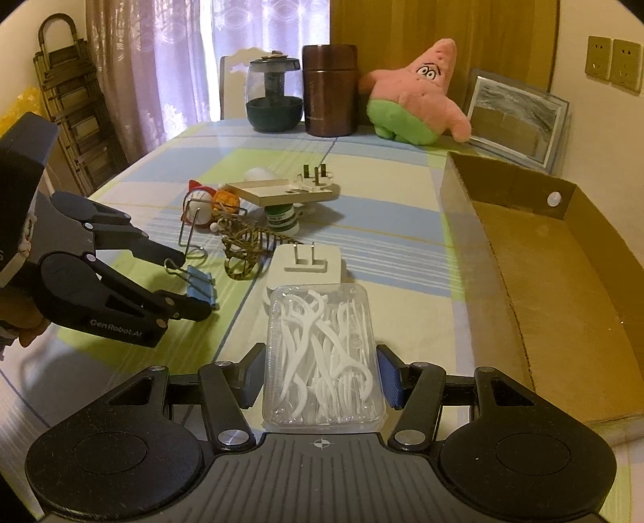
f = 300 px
Q1. How far off is the open cardboard box seen at 543,281 from whoever took this picture?
1: 3.9 in
2: 6.2 in
3: 9.9 in
4: 15.7 in
A1. 3

Q2. From the camera, how far is the point at 510,124?
1: 35.2 in
2: 69.2 in
3: 17.9 in
A2. 3

Q3. distance camera the point at 306,256
1: 9.3 in
2: 2.7 in
3: 5.0 in
4: 1.4 in
A3. 1

Q4. need distance the open cardboard box seen at 543,281 to the point at 338,371
1: 10.3 in
2: 33.9 in
3: 18.7 in
A4. 1

Q5. Let me know the depth of the point at 265,105.
1: 10.4 in
2: 2.4 in
3: 5.0 in
4: 21.7 in
A5. 4

